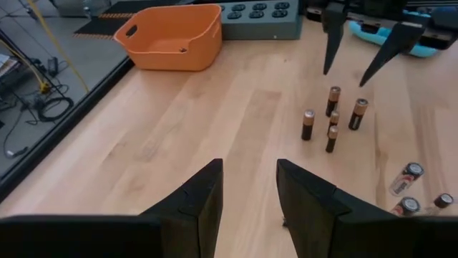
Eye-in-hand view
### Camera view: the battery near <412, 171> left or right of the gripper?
right

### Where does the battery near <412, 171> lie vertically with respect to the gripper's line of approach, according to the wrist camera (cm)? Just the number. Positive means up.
-5.7

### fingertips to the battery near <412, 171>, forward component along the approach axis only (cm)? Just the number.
10.0

